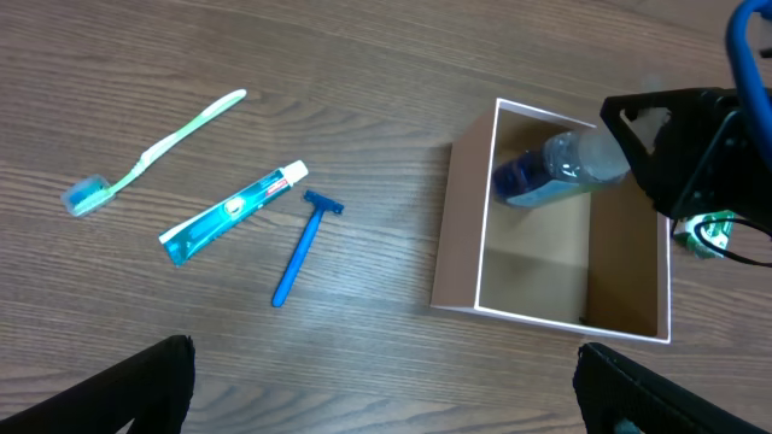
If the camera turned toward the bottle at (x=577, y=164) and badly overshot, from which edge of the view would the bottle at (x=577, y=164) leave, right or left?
Left.
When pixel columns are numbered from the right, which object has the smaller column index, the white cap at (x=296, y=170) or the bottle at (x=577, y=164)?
The bottle.
